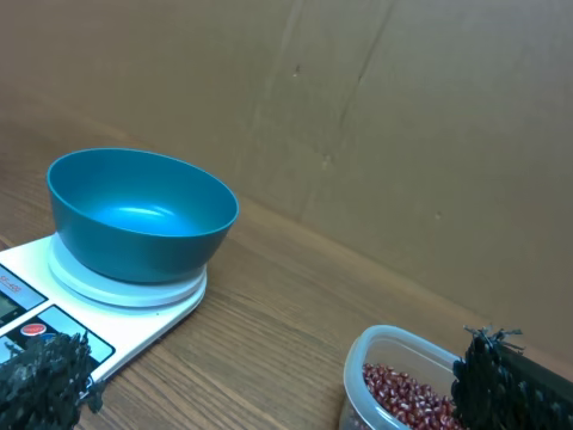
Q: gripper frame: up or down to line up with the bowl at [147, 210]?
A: down
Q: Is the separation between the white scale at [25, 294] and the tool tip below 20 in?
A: yes
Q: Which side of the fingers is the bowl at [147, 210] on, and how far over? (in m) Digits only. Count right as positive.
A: -0.145
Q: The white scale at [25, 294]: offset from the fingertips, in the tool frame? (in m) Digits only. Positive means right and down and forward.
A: (-0.199, 0.111, 0.174)
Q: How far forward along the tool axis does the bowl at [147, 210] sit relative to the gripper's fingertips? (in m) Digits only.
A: 0.312
